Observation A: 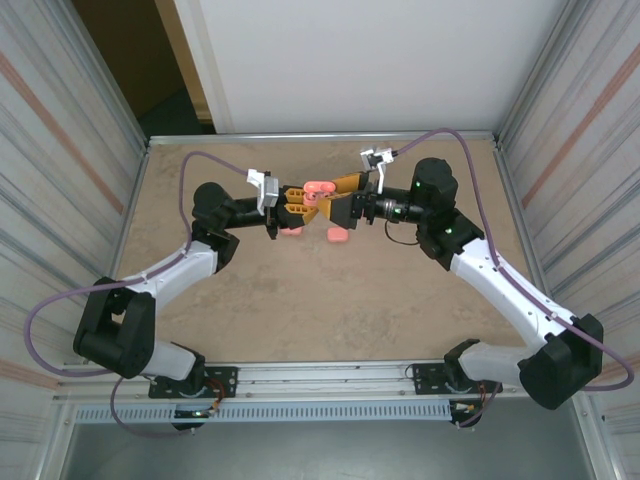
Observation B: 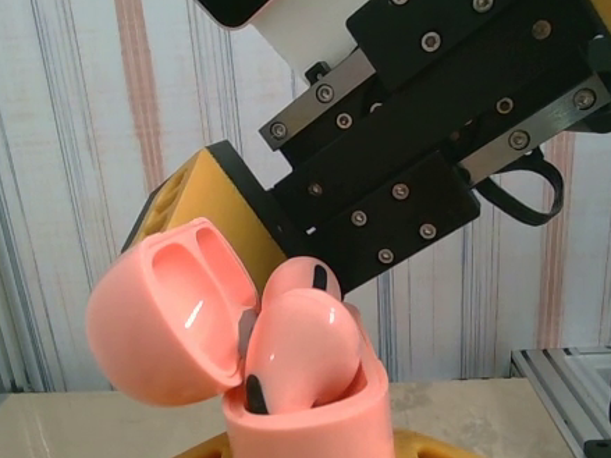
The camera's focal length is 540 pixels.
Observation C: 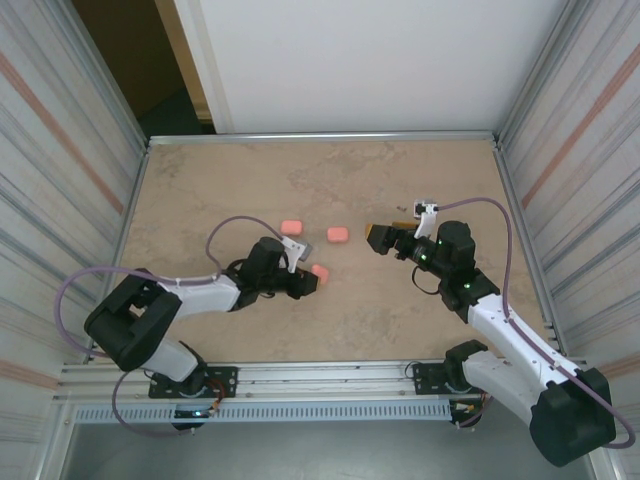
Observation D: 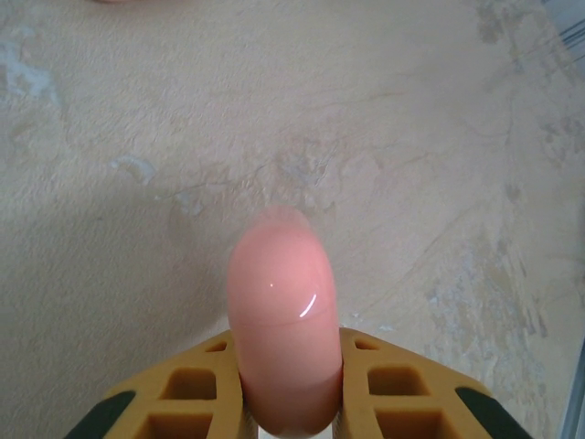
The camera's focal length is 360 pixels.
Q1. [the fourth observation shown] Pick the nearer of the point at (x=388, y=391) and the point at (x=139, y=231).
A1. The point at (x=388, y=391) and the point at (x=139, y=231) differ in depth, and the closer of them is the point at (x=388, y=391).

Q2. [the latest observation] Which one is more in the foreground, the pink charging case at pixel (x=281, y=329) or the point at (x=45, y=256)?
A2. Of the pink charging case at pixel (x=281, y=329) and the point at (x=45, y=256), the shallower in depth is the pink charging case at pixel (x=281, y=329).

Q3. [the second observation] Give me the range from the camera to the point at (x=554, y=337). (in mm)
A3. The camera sees the point at (x=554, y=337) at a depth of 749 mm.

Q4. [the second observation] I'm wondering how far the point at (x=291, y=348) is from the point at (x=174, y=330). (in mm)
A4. The 3D distance between the point at (x=174, y=330) and the point at (x=291, y=348) comes to 15 mm.

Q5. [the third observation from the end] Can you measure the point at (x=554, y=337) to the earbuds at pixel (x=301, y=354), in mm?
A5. Between the point at (x=554, y=337) and the earbuds at pixel (x=301, y=354), the distance is 780 mm.

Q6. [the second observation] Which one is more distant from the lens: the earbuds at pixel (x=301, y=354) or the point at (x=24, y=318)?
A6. Between the point at (x=24, y=318) and the earbuds at pixel (x=301, y=354), the one that lies farther from the camera is the point at (x=24, y=318).

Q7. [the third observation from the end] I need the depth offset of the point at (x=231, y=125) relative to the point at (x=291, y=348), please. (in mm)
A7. From the viewpoint, the point at (x=231, y=125) is farther than the point at (x=291, y=348) by approximately 644 mm.

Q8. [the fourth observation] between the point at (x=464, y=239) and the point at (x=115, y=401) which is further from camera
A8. Checking the point at (x=464, y=239) against the point at (x=115, y=401), the farther from the camera turns out to be the point at (x=464, y=239).

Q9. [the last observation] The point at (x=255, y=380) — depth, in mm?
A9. The camera sees the point at (x=255, y=380) at a depth of 64 mm.

